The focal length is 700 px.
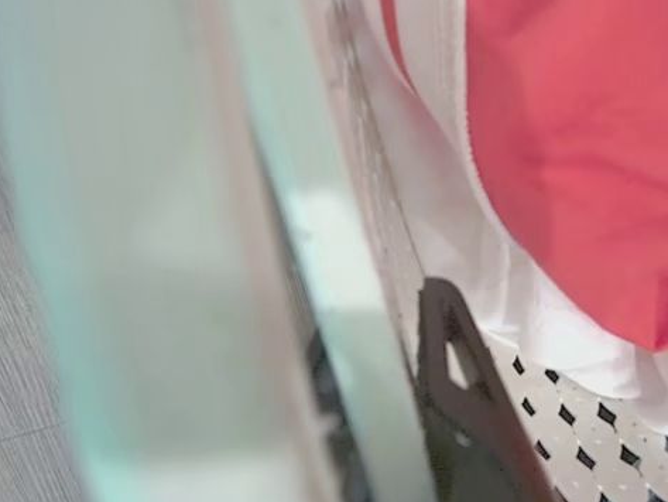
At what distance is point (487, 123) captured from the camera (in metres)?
0.113

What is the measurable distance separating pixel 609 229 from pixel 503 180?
2.7 centimetres

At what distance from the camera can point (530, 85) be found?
0.358ft

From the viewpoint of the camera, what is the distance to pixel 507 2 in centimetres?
10.8

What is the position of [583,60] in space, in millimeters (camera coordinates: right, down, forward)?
(42, -32, 111)

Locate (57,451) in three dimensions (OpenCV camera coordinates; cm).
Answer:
(-17.8, 13.0, 47.9)

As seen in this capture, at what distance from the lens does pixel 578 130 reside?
0.116m

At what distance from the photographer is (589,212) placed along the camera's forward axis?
125mm

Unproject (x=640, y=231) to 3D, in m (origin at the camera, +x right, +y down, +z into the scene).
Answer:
(0.060, -0.004, 0.129)

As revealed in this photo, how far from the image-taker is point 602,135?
0.117 meters

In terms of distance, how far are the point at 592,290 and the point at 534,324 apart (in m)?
0.017

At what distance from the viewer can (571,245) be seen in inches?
4.95

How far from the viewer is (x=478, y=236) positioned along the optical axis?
0.135m

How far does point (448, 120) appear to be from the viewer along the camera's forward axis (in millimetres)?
112
